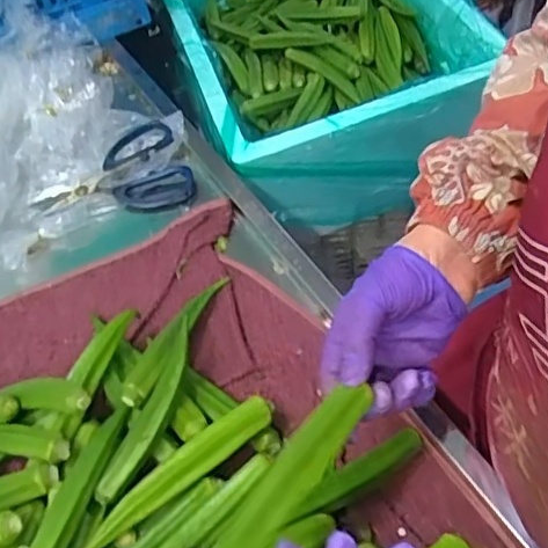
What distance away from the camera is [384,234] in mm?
964

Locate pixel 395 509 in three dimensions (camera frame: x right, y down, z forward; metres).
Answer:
(0.084, 0.161, 0.453)

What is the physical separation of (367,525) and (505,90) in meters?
0.31

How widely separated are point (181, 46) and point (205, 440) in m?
0.54

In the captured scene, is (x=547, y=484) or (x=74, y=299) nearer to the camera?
(x=547, y=484)

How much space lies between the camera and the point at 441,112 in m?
0.73

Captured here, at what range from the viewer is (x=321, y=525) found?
416mm

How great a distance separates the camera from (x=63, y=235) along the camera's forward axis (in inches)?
25.63

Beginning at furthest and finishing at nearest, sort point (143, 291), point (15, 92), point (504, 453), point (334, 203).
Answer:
point (334, 203) > point (15, 92) > point (143, 291) > point (504, 453)

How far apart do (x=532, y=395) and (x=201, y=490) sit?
24.9 cm

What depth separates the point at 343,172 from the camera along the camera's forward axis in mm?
747

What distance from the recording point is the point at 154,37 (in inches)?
33.32

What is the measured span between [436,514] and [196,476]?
16.7 centimetres

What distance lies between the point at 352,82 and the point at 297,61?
0.307 feet

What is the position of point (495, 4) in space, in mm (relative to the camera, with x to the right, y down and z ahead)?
(622, -760, 1729)

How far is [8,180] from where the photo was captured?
26.15 inches

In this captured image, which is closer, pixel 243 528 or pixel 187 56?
pixel 243 528

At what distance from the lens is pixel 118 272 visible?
614mm

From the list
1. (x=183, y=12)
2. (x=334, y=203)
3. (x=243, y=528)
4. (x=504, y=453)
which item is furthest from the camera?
(x=183, y=12)

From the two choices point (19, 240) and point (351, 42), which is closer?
point (19, 240)

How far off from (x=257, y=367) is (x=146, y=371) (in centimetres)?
8.8

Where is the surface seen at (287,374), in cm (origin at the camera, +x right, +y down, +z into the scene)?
(1.2, 8.0, 53.0)

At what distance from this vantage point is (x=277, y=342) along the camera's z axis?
1.790 feet
